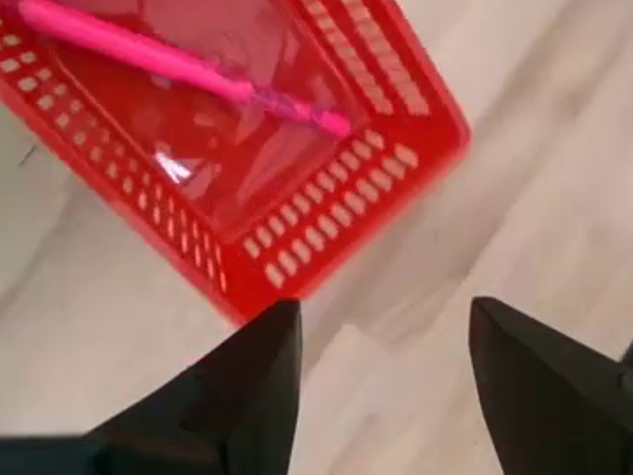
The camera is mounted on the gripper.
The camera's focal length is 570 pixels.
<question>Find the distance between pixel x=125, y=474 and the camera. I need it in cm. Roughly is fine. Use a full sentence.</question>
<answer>From the lens, pixel x=125, y=474 is about 4 cm away.</answer>
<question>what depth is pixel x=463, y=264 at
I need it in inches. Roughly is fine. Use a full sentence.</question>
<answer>Pixel x=463, y=264 is at a depth of 12 in.</answer>
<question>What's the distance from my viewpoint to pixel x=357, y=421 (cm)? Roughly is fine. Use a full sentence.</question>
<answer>Pixel x=357, y=421 has a depth from the camera of 31 cm.</answer>
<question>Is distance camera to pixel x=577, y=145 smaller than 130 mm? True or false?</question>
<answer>False</answer>
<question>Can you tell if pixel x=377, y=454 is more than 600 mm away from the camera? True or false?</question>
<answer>False</answer>
